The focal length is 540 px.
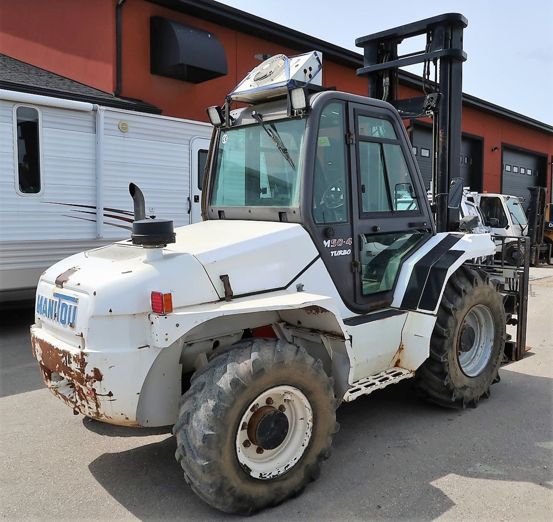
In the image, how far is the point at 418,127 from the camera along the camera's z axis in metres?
19.4

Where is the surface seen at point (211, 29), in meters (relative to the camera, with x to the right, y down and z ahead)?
(-1.57, -5.59, 12.95)

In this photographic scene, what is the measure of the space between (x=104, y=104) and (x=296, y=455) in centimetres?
816

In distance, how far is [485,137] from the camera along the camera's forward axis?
24797mm

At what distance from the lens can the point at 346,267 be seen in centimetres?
397

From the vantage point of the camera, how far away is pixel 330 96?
3.87 metres

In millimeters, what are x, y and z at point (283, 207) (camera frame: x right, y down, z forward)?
(48, -382, 3789)

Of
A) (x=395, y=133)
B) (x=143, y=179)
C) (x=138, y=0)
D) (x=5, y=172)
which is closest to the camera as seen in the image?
(x=395, y=133)

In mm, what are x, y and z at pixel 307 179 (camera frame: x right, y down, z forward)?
(212, -560, 3666)

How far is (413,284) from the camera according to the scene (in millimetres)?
4328

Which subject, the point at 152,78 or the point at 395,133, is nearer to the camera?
the point at 395,133

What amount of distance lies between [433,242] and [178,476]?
2.80m

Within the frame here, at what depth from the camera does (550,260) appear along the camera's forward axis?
61.8ft

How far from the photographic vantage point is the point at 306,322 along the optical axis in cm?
363

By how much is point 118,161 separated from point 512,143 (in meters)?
24.4

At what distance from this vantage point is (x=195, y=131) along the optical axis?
9156 mm

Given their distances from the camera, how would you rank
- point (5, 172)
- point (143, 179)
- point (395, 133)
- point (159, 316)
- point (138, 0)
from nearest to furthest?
point (159, 316)
point (395, 133)
point (5, 172)
point (143, 179)
point (138, 0)

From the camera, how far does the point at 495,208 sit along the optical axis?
1639 centimetres

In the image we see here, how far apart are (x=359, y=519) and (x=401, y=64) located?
164 inches

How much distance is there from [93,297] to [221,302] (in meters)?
0.73

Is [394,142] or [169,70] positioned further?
[169,70]

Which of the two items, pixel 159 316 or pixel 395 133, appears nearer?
pixel 159 316

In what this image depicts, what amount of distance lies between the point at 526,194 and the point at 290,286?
30.4m
